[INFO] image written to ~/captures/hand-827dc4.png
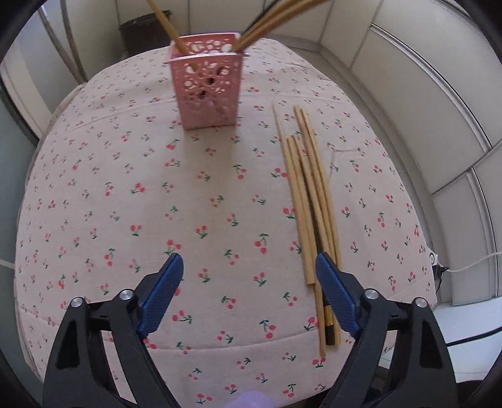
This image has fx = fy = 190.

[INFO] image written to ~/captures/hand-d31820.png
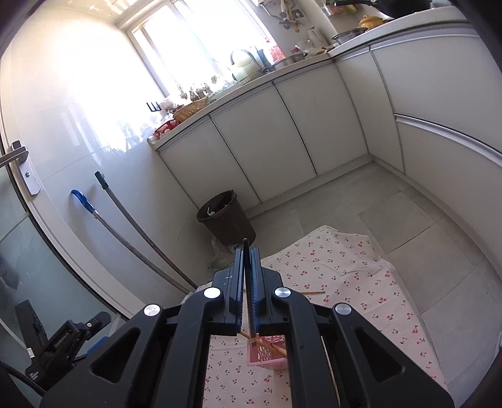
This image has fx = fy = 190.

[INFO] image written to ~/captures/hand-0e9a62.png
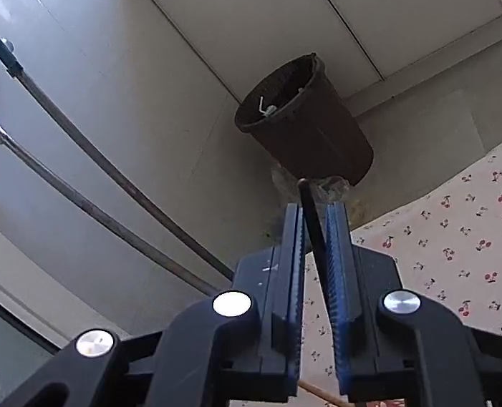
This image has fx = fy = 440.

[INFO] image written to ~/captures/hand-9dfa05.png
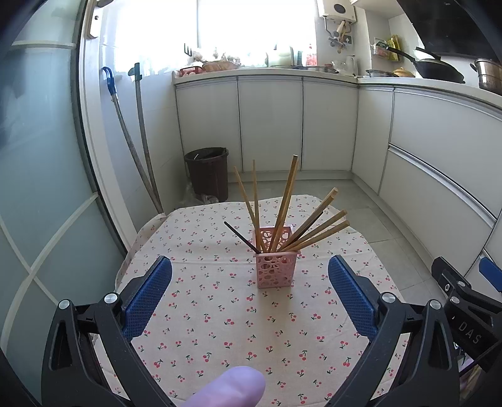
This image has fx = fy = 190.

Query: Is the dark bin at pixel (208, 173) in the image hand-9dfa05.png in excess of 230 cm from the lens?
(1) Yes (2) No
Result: 2
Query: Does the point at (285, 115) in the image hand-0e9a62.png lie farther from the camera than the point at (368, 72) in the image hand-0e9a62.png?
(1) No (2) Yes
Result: 1
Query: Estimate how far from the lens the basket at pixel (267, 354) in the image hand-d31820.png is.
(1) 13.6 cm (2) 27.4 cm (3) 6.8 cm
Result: 2
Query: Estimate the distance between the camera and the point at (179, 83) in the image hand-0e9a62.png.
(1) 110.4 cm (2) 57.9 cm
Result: 1
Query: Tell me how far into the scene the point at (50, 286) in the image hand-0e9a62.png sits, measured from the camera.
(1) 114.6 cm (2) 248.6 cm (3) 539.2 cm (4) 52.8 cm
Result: 4
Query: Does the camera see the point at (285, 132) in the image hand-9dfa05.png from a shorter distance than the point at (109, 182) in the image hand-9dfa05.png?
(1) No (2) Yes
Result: 1
